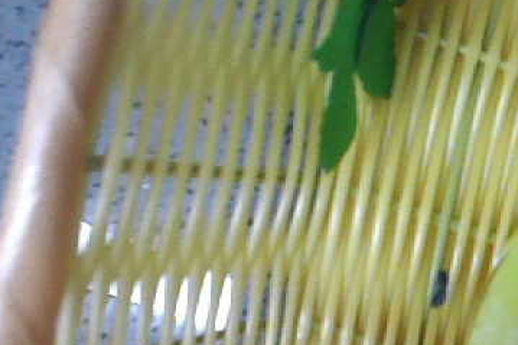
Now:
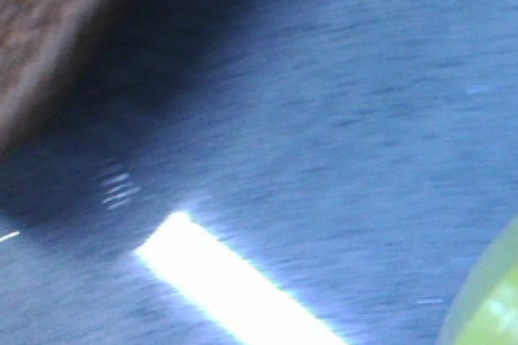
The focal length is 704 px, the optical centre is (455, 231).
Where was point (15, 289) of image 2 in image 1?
out of view
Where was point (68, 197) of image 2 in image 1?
out of view
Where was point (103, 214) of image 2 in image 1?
out of view
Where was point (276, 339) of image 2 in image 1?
out of view
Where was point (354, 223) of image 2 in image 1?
out of view
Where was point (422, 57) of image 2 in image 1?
out of view
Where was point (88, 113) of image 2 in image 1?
out of view
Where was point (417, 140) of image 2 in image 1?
out of view
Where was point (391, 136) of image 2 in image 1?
out of view
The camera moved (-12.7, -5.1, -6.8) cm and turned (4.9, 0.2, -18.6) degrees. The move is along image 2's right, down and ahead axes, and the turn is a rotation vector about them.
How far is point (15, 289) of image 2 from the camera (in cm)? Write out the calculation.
Same point in image 1: out of view, so can't triangulate
Estimated depth ~ 28.5 cm
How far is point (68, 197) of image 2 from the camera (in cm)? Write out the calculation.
Same point in image 1: out of view, so can't triangulate
Estimated depth ~ 28.7 cm
